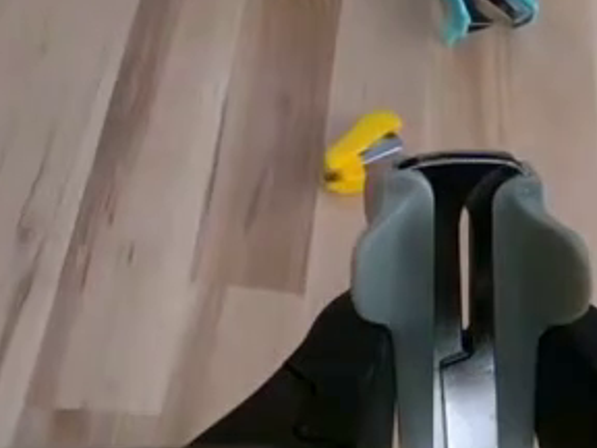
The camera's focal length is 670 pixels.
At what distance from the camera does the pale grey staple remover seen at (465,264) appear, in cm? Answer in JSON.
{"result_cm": 9.8}
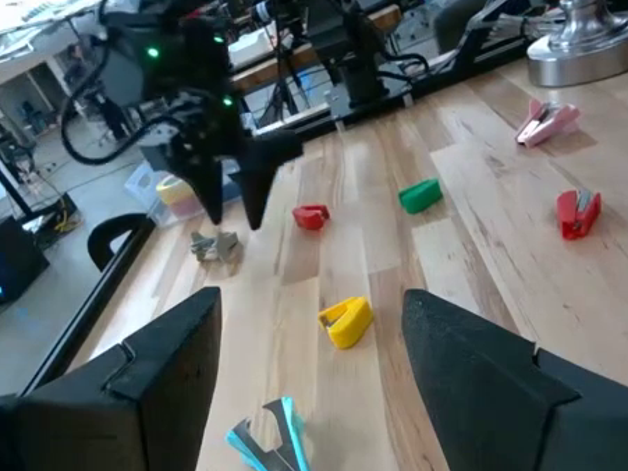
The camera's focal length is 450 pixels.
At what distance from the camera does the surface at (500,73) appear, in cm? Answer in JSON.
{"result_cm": 66.3}
